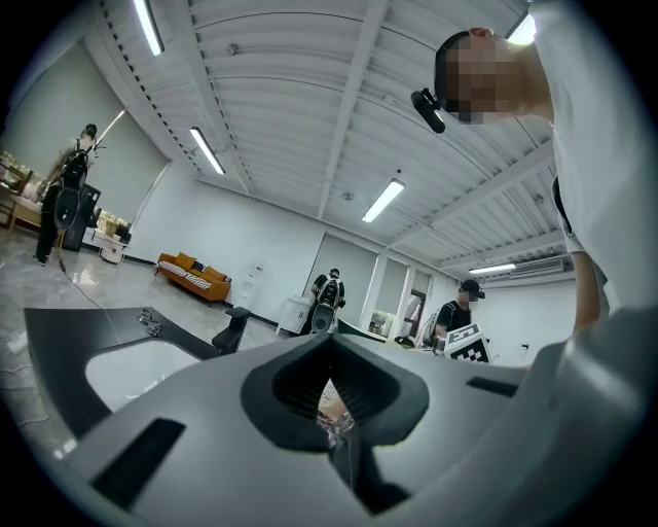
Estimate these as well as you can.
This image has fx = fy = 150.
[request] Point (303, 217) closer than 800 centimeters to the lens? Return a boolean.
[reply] True
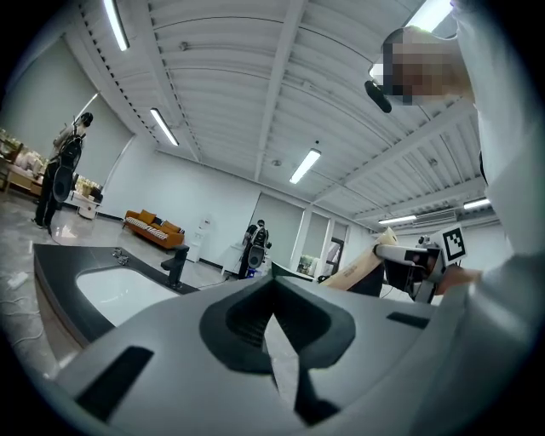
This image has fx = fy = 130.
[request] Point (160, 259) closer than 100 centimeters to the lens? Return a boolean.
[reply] False
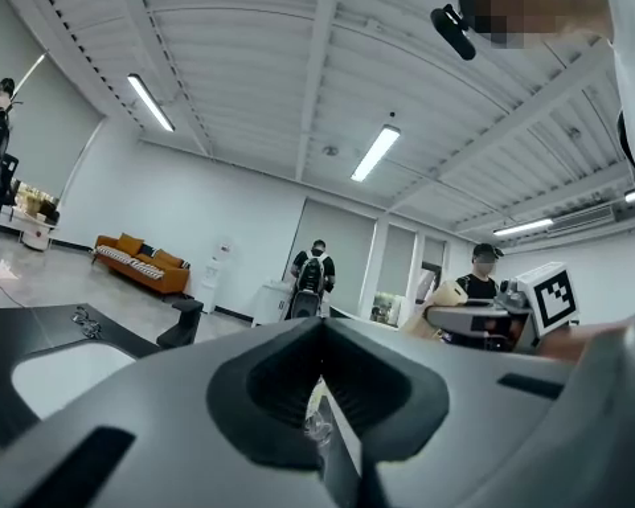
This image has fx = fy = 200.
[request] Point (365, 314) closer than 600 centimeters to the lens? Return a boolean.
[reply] True
